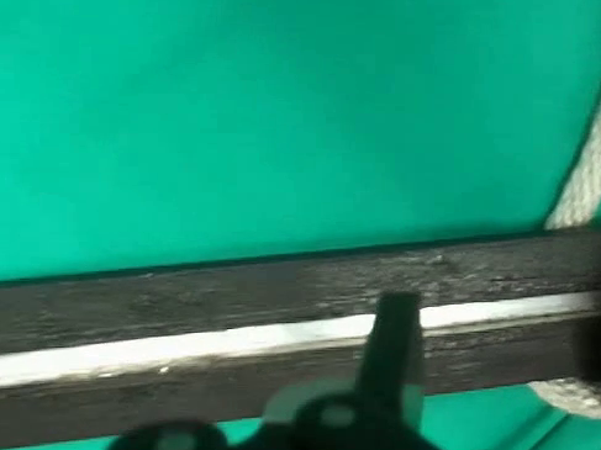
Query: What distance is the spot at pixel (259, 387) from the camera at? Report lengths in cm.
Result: around 39.9 cm
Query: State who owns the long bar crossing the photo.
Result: Can't tell from the photo
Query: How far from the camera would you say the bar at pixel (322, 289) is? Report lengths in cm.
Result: around 39.0 cm
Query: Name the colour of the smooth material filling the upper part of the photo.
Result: It is green.
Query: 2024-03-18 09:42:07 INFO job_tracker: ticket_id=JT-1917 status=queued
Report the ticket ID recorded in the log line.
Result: The ticket ID is JT-1917.
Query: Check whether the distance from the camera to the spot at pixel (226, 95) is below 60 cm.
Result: yes
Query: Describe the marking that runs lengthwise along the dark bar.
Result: A white stripe
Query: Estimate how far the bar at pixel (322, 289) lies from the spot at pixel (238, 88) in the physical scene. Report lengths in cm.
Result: around 9.2 cm
